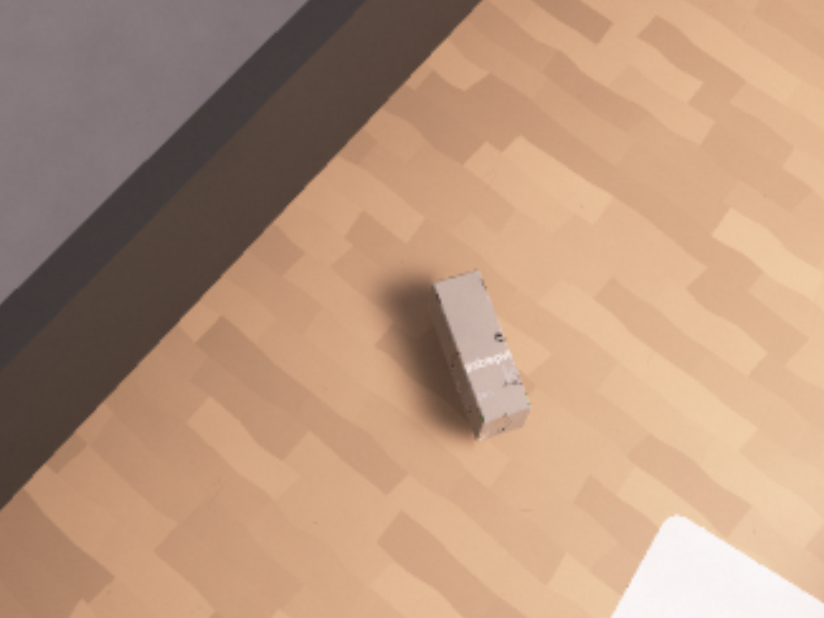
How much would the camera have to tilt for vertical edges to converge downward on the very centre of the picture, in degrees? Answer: About 20°.
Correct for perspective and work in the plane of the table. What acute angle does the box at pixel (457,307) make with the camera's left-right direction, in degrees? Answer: About 71°.
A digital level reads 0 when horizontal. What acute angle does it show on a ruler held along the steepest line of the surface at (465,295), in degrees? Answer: About 0°.
